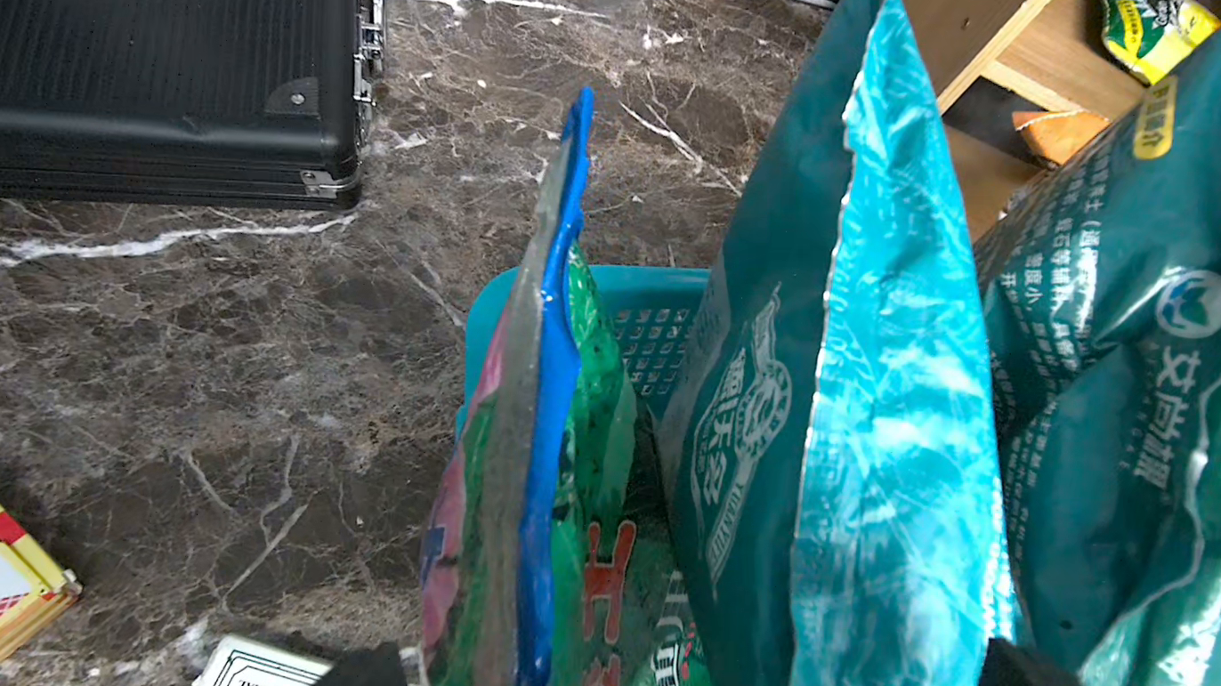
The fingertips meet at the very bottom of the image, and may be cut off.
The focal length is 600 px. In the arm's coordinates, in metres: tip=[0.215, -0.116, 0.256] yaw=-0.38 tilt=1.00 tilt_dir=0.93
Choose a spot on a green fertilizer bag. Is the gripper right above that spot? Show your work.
Green fertilizer bag: pixel (1146, 262)
Where the gripper would land: (596, 672)
Error right in the picture ≈ 0.136 m
Error up in the picture ≈ 0.099 m
Picture right, in the arm's axes = (cos(yaw), sin(yaw)) = (cos(-0.38), sin(-0.38)) = (0.929, -0.371)
Picture up, in the arm's axes = (-sin(yaw), cos(yaw)) = (0.371, 0.929)
Move = error right × picture right + error up × picture up = 0.136 × (0.929, -0.371) + 0.099 × (0.371, 0.929) = (0.163, 0.042) m
Goal = tip + move = (0.215, -0.116) + (0.163, 0.042) = (0.378, -0.074) m
Length of the move = √(0.163² + 0.042²) = 0.168 m
Lined up (within 0.02 m)? 0.168 ≥ 0.02, so no
